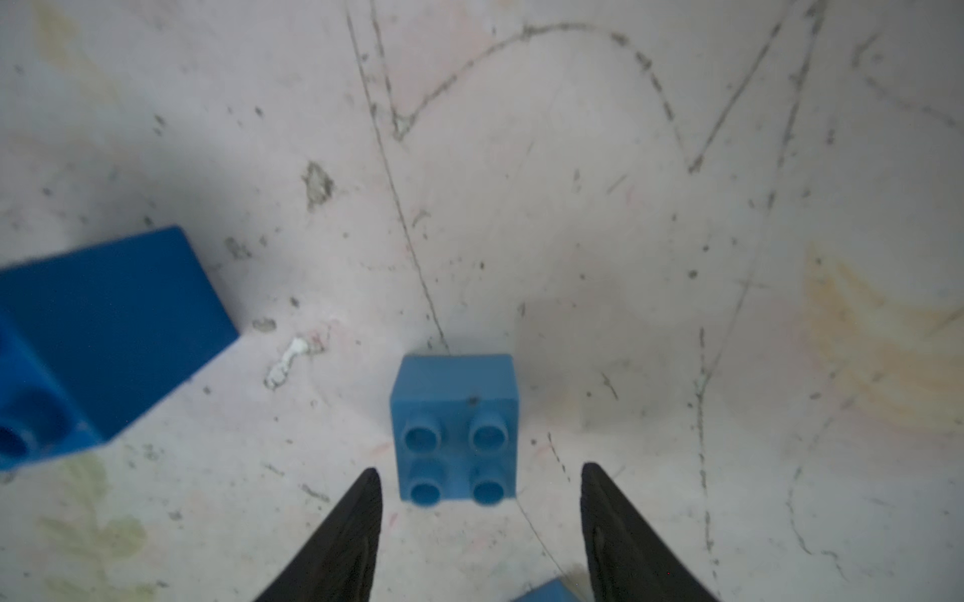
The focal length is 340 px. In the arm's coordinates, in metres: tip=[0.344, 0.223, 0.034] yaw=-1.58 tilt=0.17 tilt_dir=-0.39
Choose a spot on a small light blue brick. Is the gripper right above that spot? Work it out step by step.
Small light blue brick: at (455, 417)
Spot straight below the gripper: (479, 487)
Gap right in the image ≈ -0.006 m
Gap up in the image ≈ 0.026 m
Image right, in the arm's axes = (cos(yaw), sin(yaw)) = (cos(-1.58), sin(-1.58)) = (-0.009, -1.000)
Image up, in the arm's axes = (-sin(yaw), cos(yaw)) = (1.000, -0.009)
Move = gap right · image right + gap up · image up = -0.006 · (-0.009, -1.000) + 0.026 · (1.000, -0.009) = (0.026, 0.006) m
Goal = tip + move = (0.344, 0.223) + (0.026, 0.006) = (0.370, 0.229) m
Distance to move = √(0.026² + 0.006²) = 0.027 m
Lined up (within 0.02 m)? 0.027 ≥ 0.02, so no
